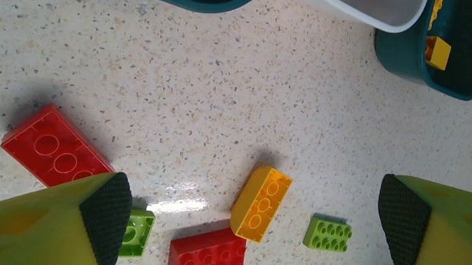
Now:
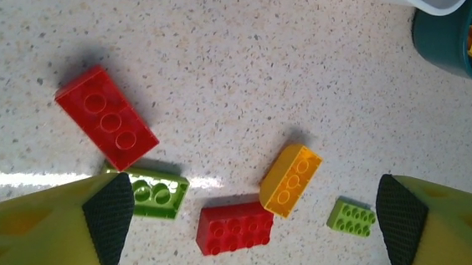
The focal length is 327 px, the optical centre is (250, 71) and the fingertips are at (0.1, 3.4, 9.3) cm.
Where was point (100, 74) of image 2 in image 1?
[53, 113]
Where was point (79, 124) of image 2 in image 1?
[29, 169]
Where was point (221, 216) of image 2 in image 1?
[191, 247]
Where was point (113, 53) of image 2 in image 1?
[66, 90]
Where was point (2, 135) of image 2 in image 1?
out of view
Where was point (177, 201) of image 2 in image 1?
[144, 236]
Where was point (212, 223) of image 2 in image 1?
[183, 255]
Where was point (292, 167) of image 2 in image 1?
[262, 190]
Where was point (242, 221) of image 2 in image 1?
[213, 251]
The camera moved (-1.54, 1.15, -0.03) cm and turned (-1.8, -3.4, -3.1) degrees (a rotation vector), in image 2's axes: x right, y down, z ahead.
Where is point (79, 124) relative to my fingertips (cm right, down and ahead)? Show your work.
Same point in image 1: (29, 169)
Lens distortion: small
Without the rotation = (29, 169) rotated by (1.8, 3.4, 3.1) degrees = (53, 144)
Disparity in x = 53 - 79 = -26 px
Pixels from centre = 53 - 250 = -197 px
Depth = (focal length · move right - pixels from centre · move ahead) / disparity = (327 · (-1.54) - (-197) · (-0.03)) / (-26) = (-503.58 - 5.91) / (-26) = -509.49 / (-26) = 19.6 cm
Right of the camera ≈ -10.4 cm
Down from the camera ≈ 3.2 cm
From the fingertips = (right, down, depth) - fingertips = (-10.4, 3.2, 19.6) - (0.1, 3.4, 9.3) = (-10.5, -0.2, 10.3) cm
Would closing now pinch that exact spot? no
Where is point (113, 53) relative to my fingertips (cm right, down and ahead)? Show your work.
Same point in image 1: (66, 90)
Lens distortion: small
Without the rotation = (66, 90) rotated by (1.8, 3.4, 3.1) degrees = (90, 70)
Disparity in x = 90 - 113 = -23 px
Pixels from centre = 90 - 250 = -160 px
Depth = (focal length · move right - pixels from centre · move ahead) / disparity = (327 · (-1.54) - (-160) · (-0.03)) / (-23) = (-503.58 - 4.8) / (-23) = -508.38 / (-23) = 22.1 cm
Right of the camera = (x - centre x) · depth / focal length = (113 - 250) · 22.1 / 327 = -9.3 cm
Down from the camera = (y - centre y) · depth / focal length = (53 - 71) · 22.1 / 327 = -1.2 cm
From the fingertips = (right, down, depth) - fingertips = (-9.3, -1.2, 22.1) - (0.1, 3.4, 9.3) = (-9.4, -4.6, 12.8) cm
Would closing now pinch that exact spot? no
